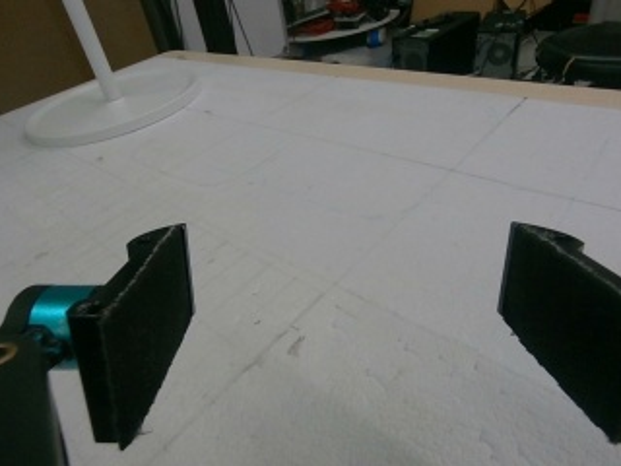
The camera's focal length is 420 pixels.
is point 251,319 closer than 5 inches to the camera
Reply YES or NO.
NO

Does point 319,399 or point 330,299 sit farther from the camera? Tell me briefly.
It would be point 330,299.

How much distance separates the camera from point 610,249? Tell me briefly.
That's 8.0 inches.

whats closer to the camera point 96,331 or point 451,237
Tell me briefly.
That's point 96,331.

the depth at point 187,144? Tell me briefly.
Maybe 15.2 inches.

